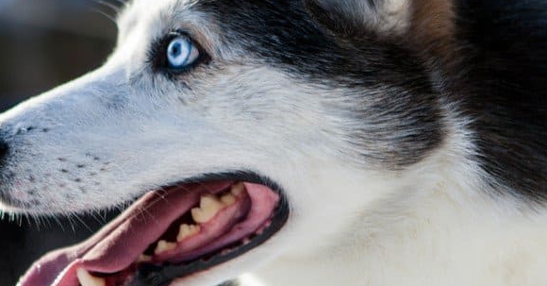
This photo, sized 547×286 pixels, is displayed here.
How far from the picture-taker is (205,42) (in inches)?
73.2

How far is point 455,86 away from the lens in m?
1.88

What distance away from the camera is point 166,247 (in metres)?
1.82

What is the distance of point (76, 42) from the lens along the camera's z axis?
10702mm

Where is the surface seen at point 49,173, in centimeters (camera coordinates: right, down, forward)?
(-37, 5, 171)

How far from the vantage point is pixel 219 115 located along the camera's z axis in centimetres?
177

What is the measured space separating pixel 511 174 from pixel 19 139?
833mm

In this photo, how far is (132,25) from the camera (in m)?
2.03

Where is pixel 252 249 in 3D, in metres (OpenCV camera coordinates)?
(-0.04, 0.18, 1.76)

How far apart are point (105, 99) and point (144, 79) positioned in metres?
0.09

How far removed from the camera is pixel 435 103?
1.86 meters

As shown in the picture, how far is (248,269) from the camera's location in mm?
1783

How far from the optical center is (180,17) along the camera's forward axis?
1.90 metres

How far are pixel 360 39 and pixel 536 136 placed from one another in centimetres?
35

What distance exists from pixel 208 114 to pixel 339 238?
311mm

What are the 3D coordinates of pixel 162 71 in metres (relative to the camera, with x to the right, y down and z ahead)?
(-0.20, -0.13, 1.86)

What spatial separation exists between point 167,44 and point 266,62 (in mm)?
196

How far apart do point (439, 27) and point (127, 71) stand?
1.85ft
